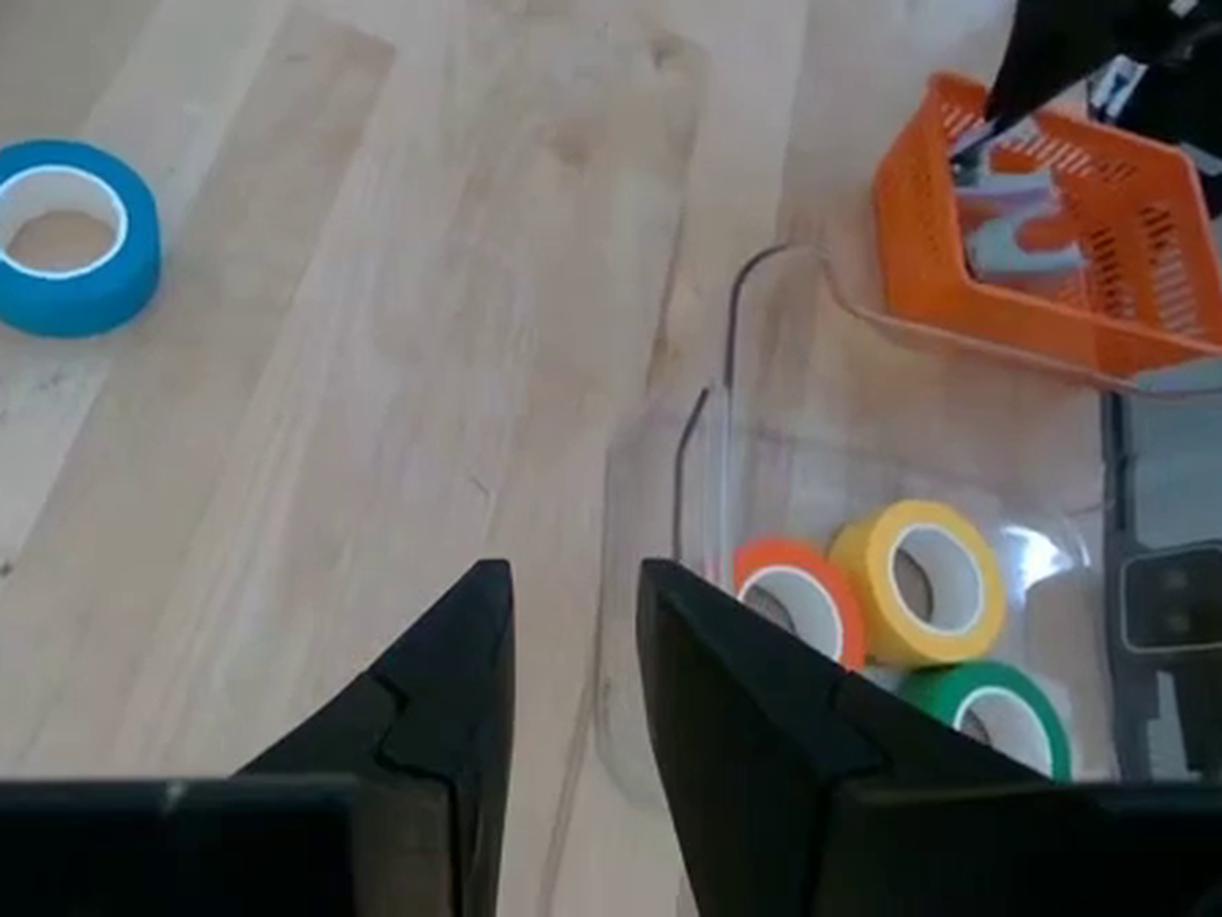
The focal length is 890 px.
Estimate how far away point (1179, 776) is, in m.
0.350
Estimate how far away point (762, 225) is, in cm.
40.6
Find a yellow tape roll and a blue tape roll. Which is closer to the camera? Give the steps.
Yellow tape roll: pixel (923, 530), depth ≈ 33.7 cm
Blue tape roll: pixel (42, 176), depth ≈ 29.0 cm
Compare the depths: 29.0 < 33.7
Answer: blue tape roll
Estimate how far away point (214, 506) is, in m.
0.292
